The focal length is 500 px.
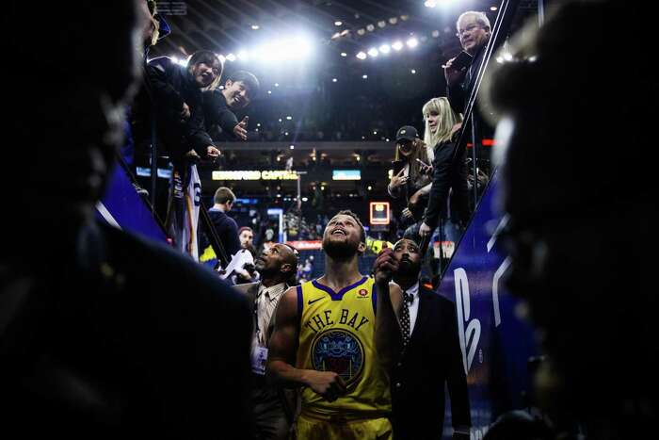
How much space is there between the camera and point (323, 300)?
3100 millimetres

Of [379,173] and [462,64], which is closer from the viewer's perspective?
[462,64]

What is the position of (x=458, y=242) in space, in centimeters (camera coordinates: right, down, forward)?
(92, 16, 354)

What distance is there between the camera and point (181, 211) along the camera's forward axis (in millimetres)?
4332

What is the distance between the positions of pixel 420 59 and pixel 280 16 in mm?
6874

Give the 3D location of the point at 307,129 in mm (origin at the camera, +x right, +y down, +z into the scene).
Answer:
(-1282, -5235, 29031)

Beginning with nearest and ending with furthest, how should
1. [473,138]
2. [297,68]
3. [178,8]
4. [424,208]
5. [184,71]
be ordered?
[473,138] < [184,71] < [424,208] < [178,8] < [297,68]

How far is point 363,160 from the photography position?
28.2 m

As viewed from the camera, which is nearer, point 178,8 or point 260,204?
point 178,8

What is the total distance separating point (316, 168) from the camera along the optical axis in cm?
2870

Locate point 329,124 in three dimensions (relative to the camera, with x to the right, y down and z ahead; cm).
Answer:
(-3, -551, 2903)

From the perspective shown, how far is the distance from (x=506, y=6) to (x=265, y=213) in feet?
96.6

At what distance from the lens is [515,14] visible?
239cm

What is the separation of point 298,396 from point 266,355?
439 millimetres

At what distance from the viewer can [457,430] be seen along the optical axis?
9.63 feet

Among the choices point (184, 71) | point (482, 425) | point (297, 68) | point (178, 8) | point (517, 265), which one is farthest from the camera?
point (297, 68)

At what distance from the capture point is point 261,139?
27609mm

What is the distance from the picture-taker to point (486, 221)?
102 inches

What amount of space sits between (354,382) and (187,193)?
248 centimetres

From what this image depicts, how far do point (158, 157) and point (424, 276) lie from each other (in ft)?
11.1

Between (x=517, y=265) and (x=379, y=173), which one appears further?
(x=379, y=173)

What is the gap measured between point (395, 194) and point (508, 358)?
3.21 metres

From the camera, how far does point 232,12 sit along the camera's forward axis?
14.7 m
